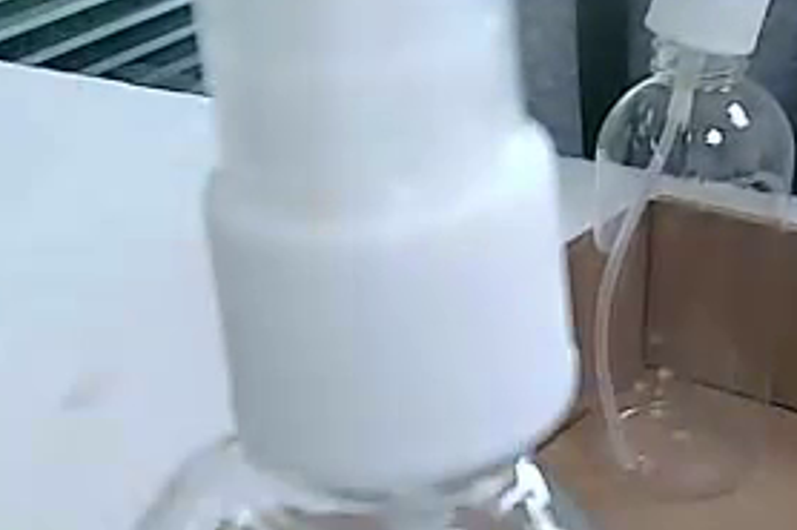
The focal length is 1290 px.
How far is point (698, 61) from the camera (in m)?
0.275
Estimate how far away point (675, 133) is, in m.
0.287
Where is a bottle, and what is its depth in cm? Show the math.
Location: (700, 127)
Edge pixels: (597, 153), (791, 162)
Span in pixels = √((791 - 597)² + (162 - 153)²) = 194 px
Actual span ≈ 4.4 cm
Depth = focal length × actual span / span in pixels = 1290 × 4.4 / 194 = 29.3 cm
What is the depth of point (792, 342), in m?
0.331
